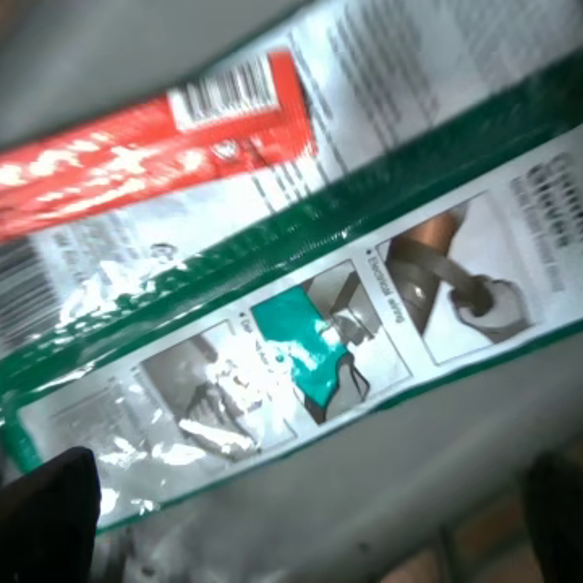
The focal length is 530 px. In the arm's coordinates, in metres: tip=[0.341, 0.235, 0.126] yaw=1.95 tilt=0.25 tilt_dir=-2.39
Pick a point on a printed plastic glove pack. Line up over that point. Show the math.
Printed plastic glove pack: pixel (549, 164)
Going straight down, the gripper lands at: (329, 332)
Gap right in the image ~ 0.068 m
Gap up in the image ~ 0.057 m
Image right, in the arm's axes = (cos(yaw), sin(yaw)) = (cos(1.95), sin(1.95)) = (-0.370, 0.929)
Image up, in the arm's axes = (-sin(yaw), cos(yaw)) = (-0.929, -0.370)
Move = gap right * image right + gap up * image up = 0.068 * (-0.370, 0.929) + 0.057 * (-0.929, -0.370) = (-0.078, 0.042) m
New position = tip + move = (0.341, 0.235) + (-0.078, 0.042) = (0.263, 0.277) m
Length of the move = sqrt((-0.078)**2 + 0.042**2) = 0.089 m
Already lined up (within 0.02 m)? 0.089 >= 0.02, so no
